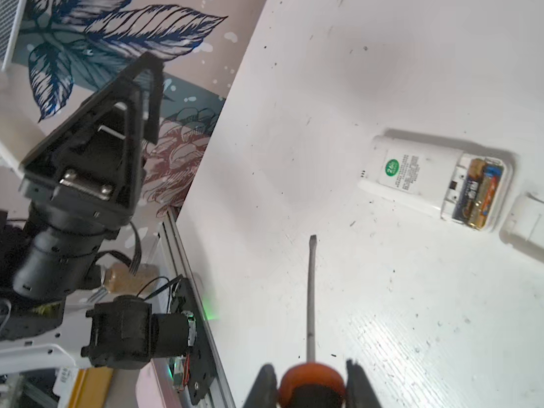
point (x=96, y=211) depth	23.8 cm
more distant: point (x=11, y=24) or point (x=9, y=110)	Point (x=11, y=24)
point (x=522, y=84) distance from viewpoint	22.5 cm
point (x=375, y=51) camera distance	35.6 cm
measured depth of point (x=516, y=332)	20.5 cm
camera range to point (x=239, y=323)	48.0 cm
